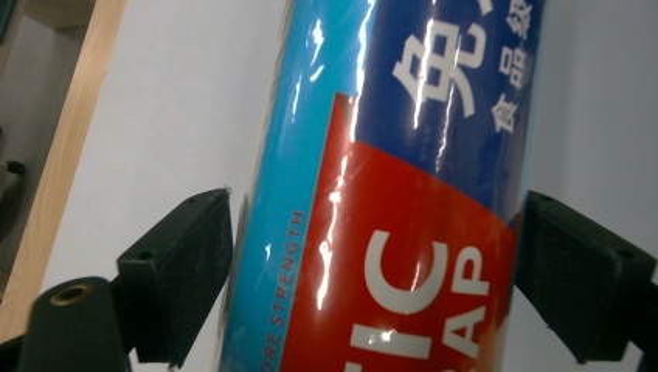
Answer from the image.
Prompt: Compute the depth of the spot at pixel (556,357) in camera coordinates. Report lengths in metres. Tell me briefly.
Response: 0.159 meters, roughly.

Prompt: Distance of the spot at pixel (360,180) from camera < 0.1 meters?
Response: yes

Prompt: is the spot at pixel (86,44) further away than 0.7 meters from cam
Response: no

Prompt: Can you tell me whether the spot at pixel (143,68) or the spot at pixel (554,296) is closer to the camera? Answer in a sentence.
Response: The spot at pixel (554,296) is nearer.

